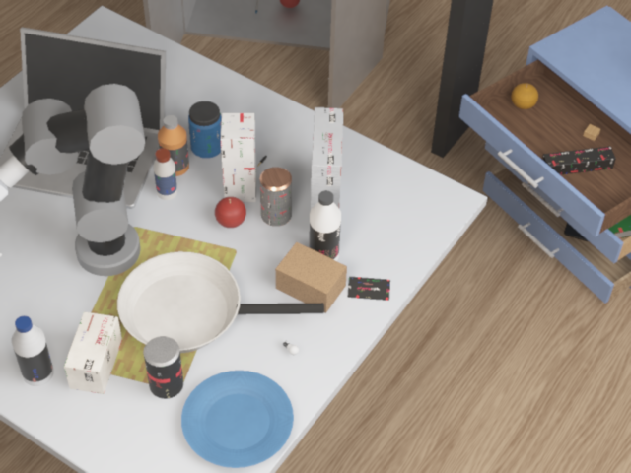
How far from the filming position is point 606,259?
3319 mm

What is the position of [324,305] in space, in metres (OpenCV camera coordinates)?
(0.019, 0.138, 2.381)

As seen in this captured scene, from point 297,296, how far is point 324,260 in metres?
0.091

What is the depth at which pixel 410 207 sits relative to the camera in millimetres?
2580

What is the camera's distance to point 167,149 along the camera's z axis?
2.508 m

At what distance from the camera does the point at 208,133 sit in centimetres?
259.3

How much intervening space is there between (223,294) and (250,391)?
237 millimetres

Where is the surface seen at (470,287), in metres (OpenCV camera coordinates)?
(0.424, 0.139, 3.274)

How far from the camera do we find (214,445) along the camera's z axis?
219.9 cm

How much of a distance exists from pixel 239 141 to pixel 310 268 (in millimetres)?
299

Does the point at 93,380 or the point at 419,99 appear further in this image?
the point at 419,99

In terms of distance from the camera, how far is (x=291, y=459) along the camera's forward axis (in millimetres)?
2931

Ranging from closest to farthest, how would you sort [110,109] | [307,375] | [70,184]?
1. [110,109]
2. [307,375]
3. [70,184]

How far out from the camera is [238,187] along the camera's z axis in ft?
8.348

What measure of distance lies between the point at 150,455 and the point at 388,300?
0.574 meters

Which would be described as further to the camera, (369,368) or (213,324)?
(369,368)

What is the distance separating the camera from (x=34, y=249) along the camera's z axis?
2.489m
